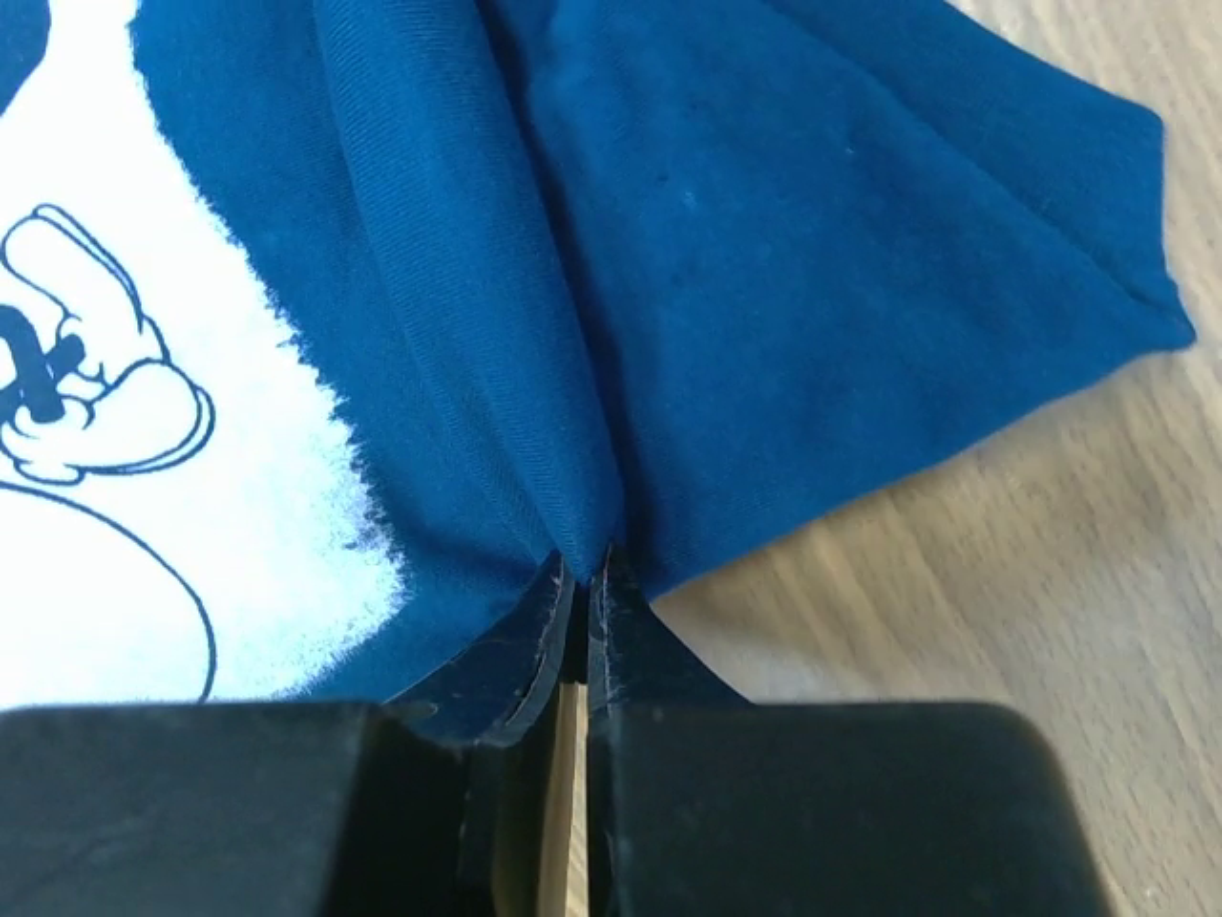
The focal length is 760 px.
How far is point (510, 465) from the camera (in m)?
0.139
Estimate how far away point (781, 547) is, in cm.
14.7
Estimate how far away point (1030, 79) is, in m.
0.114
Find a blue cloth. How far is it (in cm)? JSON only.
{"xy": [663, 276], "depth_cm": 13.5}
